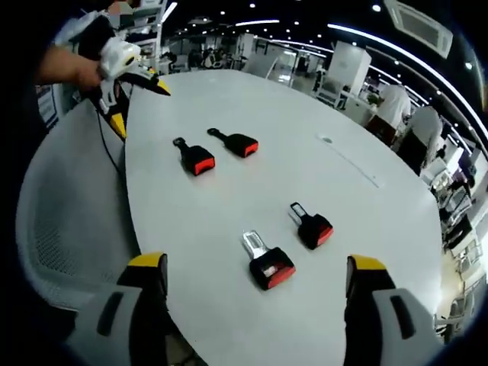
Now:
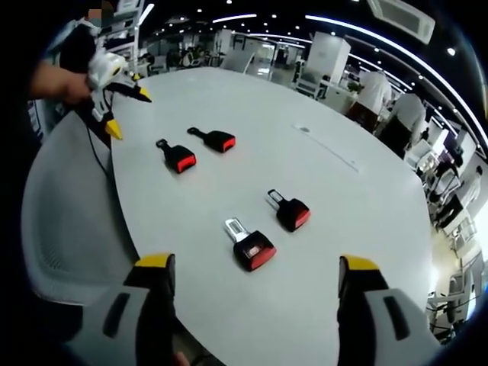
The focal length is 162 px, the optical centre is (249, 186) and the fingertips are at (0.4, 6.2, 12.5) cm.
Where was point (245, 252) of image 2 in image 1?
[263, 270]
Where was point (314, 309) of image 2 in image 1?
[329, 331]
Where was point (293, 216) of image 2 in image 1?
[315, 233]
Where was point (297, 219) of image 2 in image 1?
[320, 237]
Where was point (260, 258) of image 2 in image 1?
[278, 276]
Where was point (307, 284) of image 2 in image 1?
[324, 305]
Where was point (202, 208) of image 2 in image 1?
[219, 217]
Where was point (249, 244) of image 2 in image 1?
[268, 262]
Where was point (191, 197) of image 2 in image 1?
[208, 203]
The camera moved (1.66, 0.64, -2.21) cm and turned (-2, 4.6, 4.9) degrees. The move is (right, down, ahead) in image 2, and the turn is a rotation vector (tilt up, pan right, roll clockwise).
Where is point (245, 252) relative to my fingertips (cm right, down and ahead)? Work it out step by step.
In image 1: (263, 270)
Lens distortion: too large to triangulate
Depth ≈ 20.3 cm
Right of the camera ≈ -0.5 cm
Down from the camera ≈ 8.8 cm
From the fingertips = (right, down, depth) − fingertips = (-0.5, 8.8, 20.3) − (0.4, 6.2, 12.5) = (-0.9, 2.6, 7.8) cm
Is that point where the fingertips would close? no
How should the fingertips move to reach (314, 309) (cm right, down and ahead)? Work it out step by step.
In image 1: (329, 331)
Lens distortion: too large to triangulate
Depth ≈ 17.2 cm
Right of the camera ≈ 9.7 cm
Down from the camera ≈ 18.2 cm
From the fingertips = (right, down, depth) − fingertips = (9.7, 18.2, 17.2) − (0.4, 6.2, 12.5) = (9.3, 12.0, 4.7) cm
Is that point where the fingertips would close? no
